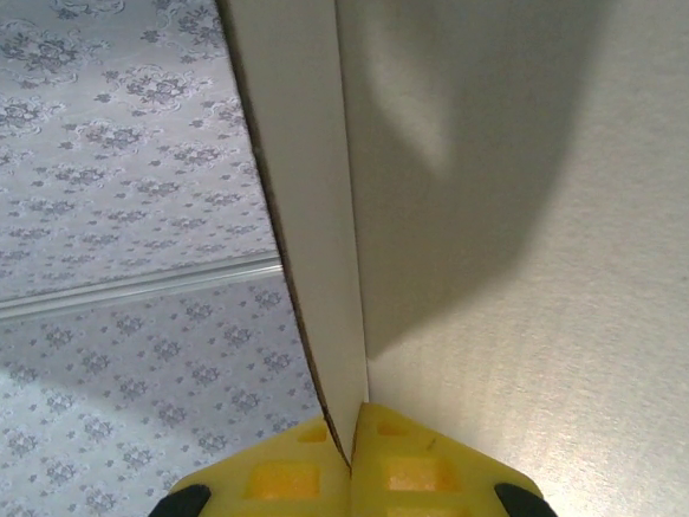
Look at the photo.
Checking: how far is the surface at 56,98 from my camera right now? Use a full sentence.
By my estimate, the surface at 56,98 is 39.2 centimeters from the camera.
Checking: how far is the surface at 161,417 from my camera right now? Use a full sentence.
By my estimate, the surface at 161,417 is 80.5 centimeters from the camera.
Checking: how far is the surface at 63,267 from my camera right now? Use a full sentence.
By my estimate, the surface at 63,267 is 74.3 centimeters from the camera.
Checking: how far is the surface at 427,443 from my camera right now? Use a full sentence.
By my estimate, the surface at 427,443 is 7.5 centimeters from the camera.
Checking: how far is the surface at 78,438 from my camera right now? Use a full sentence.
By my estimate, the surface at 78,438 is 79.6 centimeters from the camera.
